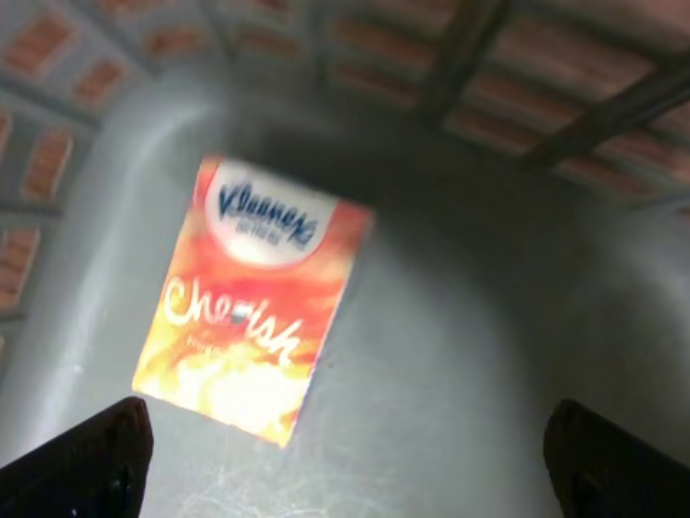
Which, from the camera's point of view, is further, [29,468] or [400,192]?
[400,192]

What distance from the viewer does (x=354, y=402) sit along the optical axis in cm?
16.1

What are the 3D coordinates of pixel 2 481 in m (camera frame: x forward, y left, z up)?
(0.062, 0.046, -0.030)

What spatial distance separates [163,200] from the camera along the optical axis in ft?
0.538

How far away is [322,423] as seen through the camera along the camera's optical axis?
162mm

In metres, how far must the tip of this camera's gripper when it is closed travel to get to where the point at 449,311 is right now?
0.076

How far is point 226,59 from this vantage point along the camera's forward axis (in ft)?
0.518

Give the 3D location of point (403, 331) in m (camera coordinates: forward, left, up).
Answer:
(0.160, -0.020, -0.025)

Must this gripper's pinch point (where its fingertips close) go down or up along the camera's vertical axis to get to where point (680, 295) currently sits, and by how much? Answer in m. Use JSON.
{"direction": "up", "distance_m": 0.021}

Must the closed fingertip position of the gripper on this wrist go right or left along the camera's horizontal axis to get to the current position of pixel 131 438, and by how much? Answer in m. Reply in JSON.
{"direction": "left", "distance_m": 0.040}

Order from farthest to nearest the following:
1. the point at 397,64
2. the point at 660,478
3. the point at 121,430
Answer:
the point at 397,64, the point at 121,430, the point at 660,478

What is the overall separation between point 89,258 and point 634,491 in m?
0.167

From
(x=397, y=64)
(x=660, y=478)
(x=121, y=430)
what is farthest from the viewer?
(x=397, y=64)

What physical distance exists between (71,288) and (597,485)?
165 mm

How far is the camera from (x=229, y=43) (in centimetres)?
15.7

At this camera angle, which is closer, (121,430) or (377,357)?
(121,430)

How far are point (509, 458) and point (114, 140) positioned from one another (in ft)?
0.577

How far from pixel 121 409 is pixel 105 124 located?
109 millimetres

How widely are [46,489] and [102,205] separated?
119 millimetres

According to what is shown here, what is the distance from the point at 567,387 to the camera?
16.2 cm

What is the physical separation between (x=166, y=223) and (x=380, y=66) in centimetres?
9.1

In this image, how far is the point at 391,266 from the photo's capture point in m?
0.160

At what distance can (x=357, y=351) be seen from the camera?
0.526ft

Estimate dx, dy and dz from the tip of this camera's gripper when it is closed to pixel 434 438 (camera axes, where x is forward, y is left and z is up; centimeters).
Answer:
(6.6, -3.2, -2.8)

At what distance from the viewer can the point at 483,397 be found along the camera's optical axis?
0.529ft

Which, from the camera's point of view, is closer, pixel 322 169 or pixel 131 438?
pixel 131 438

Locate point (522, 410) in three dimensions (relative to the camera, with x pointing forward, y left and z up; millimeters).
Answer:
(162, -62, -53)
